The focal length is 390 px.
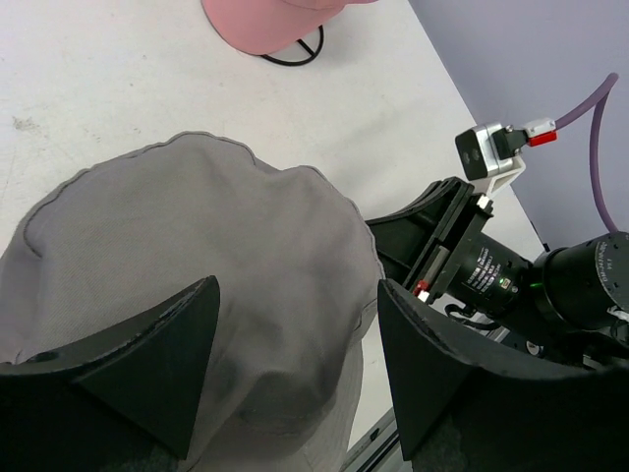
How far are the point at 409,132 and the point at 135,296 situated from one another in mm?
523

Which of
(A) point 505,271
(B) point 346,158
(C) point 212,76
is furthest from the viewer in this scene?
(B) point 346,158

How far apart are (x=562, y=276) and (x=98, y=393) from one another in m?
0.27

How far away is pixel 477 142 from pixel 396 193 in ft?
0.85

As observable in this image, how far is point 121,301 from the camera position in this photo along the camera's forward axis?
14.2 centimetres

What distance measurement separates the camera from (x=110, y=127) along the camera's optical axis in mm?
382

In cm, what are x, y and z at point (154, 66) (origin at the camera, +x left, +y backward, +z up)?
(17.3, -41.9, 19.0)

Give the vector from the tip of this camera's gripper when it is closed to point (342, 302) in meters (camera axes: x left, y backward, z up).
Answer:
(-0.018, -0.018, -0.010)

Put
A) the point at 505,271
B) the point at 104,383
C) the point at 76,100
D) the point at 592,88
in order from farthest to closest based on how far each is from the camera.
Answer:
the point at 592,88
the point at 76,100
the point at 505,271
the point at 104,383

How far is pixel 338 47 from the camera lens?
559 millimetres

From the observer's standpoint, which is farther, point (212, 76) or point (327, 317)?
point (212, 76)

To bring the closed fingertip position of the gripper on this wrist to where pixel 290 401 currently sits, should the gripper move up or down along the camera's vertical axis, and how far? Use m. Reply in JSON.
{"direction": "down", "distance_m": 0.047}

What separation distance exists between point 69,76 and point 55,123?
0.176 feet

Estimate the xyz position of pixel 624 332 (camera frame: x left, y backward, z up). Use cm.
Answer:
(-21.2, -26.0, -6.3)

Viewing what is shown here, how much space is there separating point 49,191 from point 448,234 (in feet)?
1.14

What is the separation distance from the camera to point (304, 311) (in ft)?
0.55

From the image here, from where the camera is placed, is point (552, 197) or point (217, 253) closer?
point (217, 253)

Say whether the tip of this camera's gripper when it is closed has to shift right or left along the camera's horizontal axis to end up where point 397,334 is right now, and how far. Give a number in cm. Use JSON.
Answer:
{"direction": "right", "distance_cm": 3.1}

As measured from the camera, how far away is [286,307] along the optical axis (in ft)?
0.55

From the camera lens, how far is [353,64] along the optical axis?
56.5 cm

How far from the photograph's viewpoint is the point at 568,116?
284 millimetres

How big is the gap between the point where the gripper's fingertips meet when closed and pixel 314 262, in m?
0.02

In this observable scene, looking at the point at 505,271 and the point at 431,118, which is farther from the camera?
the point at 431,118

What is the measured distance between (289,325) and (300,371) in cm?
1.9

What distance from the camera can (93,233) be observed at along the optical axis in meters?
0.14

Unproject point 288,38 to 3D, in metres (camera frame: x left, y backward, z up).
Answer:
(0.029, -0.467, 0.245)

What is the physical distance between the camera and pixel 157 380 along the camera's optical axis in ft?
0.30
